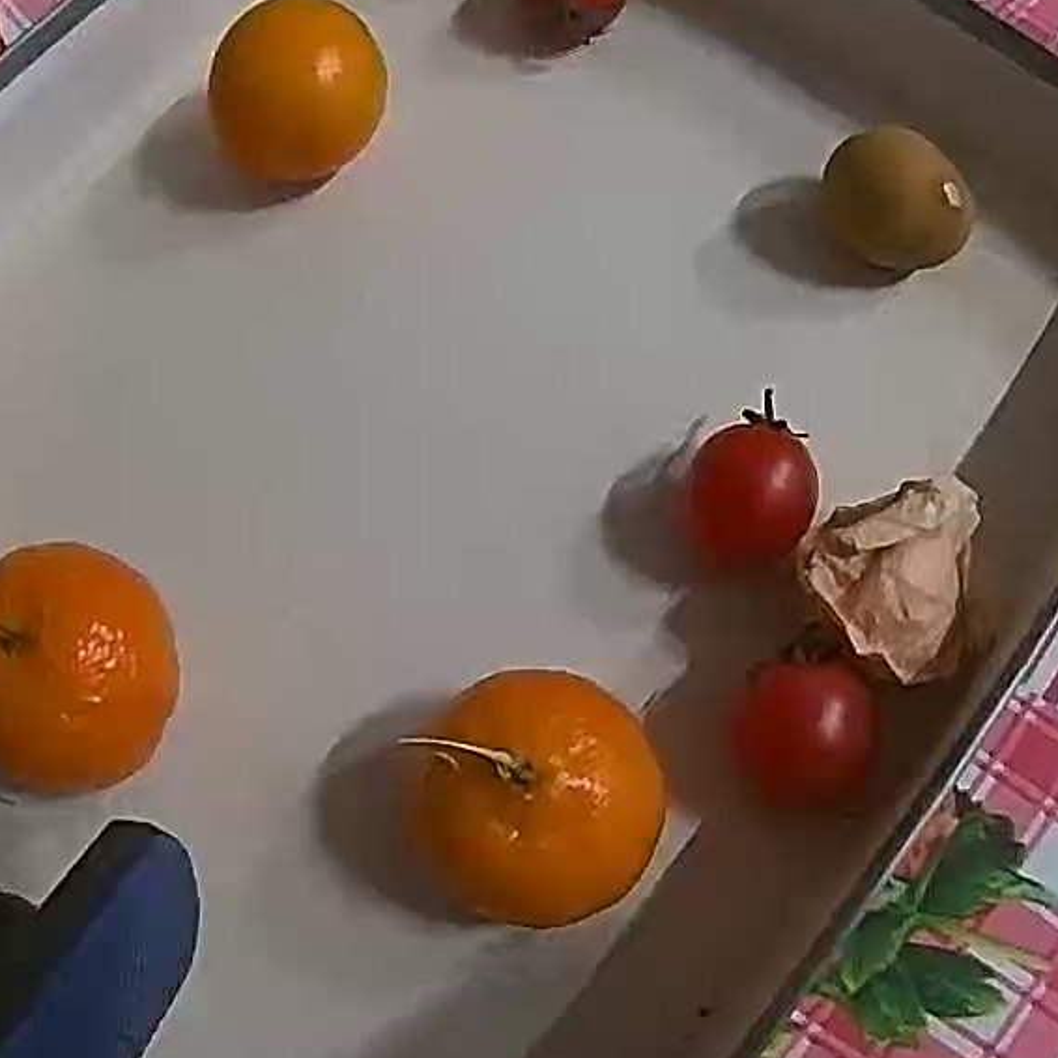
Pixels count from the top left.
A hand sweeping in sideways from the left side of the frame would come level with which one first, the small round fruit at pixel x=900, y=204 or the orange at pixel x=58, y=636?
the orange
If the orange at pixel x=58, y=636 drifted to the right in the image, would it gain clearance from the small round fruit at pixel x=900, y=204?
no
